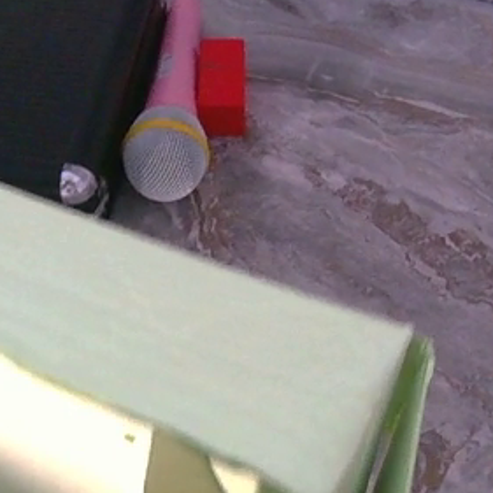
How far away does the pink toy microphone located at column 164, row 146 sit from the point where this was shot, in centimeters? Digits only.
39.0

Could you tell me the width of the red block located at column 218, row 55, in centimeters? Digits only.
3.0

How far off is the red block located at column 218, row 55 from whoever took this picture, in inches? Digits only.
17.7

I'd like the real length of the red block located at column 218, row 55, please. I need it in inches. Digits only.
2.6

